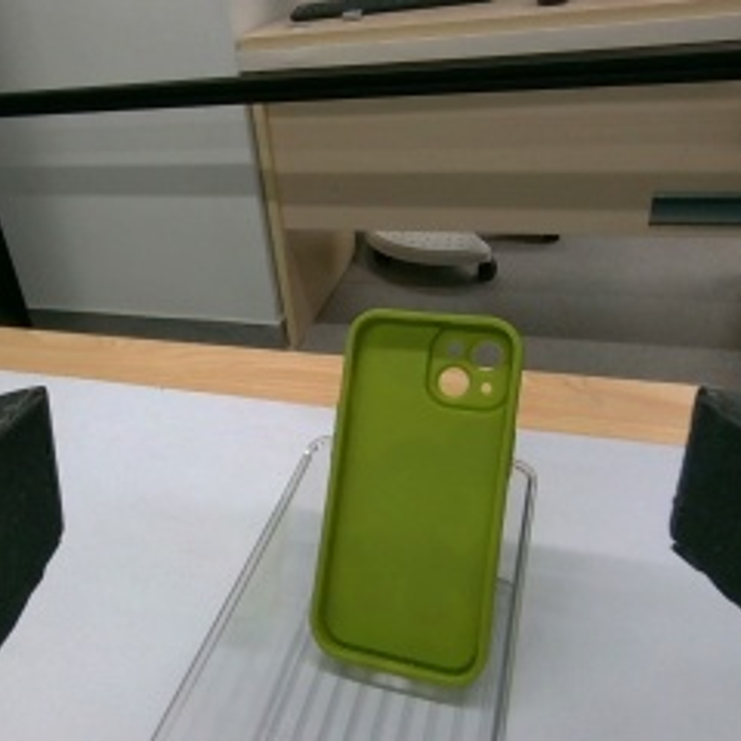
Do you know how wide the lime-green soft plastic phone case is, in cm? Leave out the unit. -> 7.4
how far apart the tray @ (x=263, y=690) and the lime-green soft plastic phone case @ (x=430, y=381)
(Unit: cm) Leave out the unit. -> 15.0
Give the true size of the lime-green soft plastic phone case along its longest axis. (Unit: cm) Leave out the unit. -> 15.1
